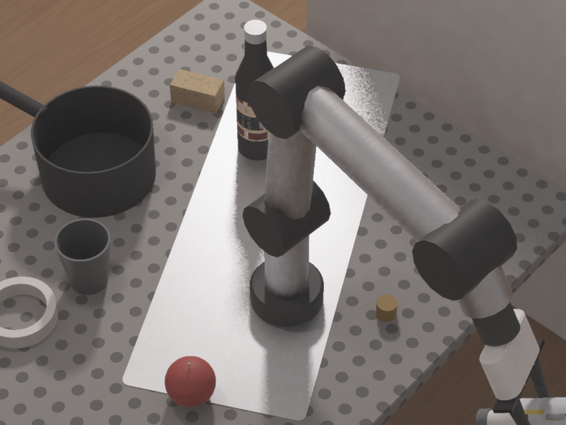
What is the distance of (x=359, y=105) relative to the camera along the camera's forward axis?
7.182 ft

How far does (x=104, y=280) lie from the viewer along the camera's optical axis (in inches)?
76.77

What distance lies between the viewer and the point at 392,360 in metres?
1.887

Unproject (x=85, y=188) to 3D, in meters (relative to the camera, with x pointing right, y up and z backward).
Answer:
(-0.270, 0.033, -1.997)

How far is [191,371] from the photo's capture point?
180.4 cm

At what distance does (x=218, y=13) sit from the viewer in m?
2.326

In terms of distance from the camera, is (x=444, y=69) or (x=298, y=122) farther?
(x=444, y=69)

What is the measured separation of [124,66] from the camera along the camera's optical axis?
2.245 m

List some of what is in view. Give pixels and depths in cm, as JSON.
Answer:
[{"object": "box", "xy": [197, 91], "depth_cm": 215.8}, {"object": "cup", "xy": [84, 254], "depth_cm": 197.2}]

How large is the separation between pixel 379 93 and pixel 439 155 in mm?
151

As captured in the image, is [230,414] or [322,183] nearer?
[230,414]

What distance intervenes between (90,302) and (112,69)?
1.470 ft

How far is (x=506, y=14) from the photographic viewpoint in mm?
2281

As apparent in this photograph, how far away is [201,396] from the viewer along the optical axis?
1.807 m

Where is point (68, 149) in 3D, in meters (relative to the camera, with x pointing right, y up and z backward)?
(-0.313, 0.092, -2.127)

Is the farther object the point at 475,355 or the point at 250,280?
the point at 475,355

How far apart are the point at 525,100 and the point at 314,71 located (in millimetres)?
836

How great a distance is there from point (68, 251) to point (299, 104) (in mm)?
495
